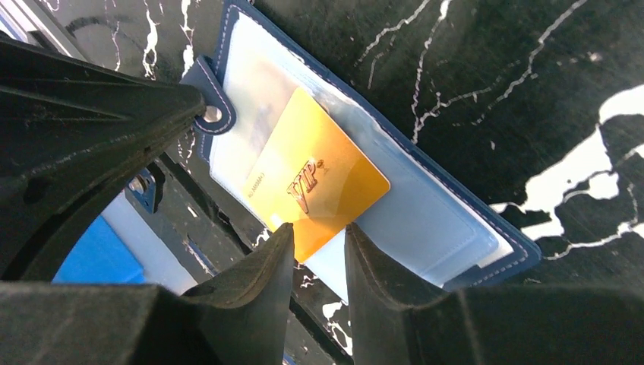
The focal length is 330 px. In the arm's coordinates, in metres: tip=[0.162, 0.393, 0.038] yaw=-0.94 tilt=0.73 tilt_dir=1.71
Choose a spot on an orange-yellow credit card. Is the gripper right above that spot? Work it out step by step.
Orange-yellow credit card: at (316, 182)
Going straight down, the gripper lands at: (323, 210)
Gap right in the image ≈ -0.005 m
Gap up in the image ≈ 0.014 m
Image right, in the arm's axes = (cos(yaw), sin(yaw)) = (cos(-0.94), sin(-0.94)) = (0.590, -0.808)
Image up, in the arm's axes = (-sin(yaw), cos(yaw)) = (0.808, 0.590)
Move = gap right × image right + gap up × image up = -0.005 × (0.590, -0.808) + 0.014 × (0.808, 0.590) = (0.008, 0.012) m
Goal = tip + move = (0.162, 0.393) + (0.008, 0.012) = (0.170, 0.405) m
Length of the move = √(0.008² + 0.012²) = 0.014 m
Lined up (within 0.02 m)? 0.014 < 0.02, so yes
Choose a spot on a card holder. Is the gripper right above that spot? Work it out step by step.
Card holder: at (427, 223)
Going straight down, the gripper lands at: (323, 210)
Gap right in the image ≈ 0.048 m
Gap up in the image ≈ 0.011 m, after correcting for the viewing angle (in raw pixels, the point is below the landing spot)
Image right, in the arm's axes = (cos(yaw), sin(yaw)) = (cos(-0.94), sin(-0.94)) = (0.590, -0.808)
Image up, in the arm's axes = (-sin(yaw), cos(yaw)) = (0.808, 0.590)
Move = gap right × image right + gap up × image up = 0.048 × (0.590, -0.808) + 0.011 × (0.808, 0.590) = (0.037, -0.032) m
Goal = tip + move = (0.162, 0.393) + (0.037, -0.032) = (0.199, 0.361) m
Length of the move = √(0.037² + (-0.032)²) = 0.049 m
Lined up (within 0.02 m)? 0.049 ≥ 0.02, so no
